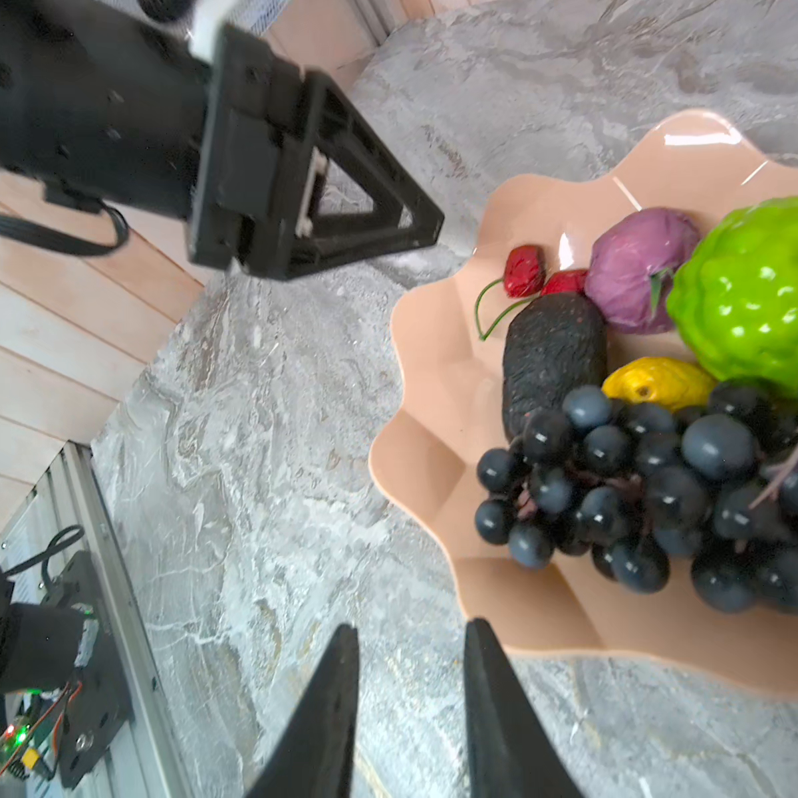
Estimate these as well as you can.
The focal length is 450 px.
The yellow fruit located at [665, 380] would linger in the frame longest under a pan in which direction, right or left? right
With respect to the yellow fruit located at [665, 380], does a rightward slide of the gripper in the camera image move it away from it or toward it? toward it
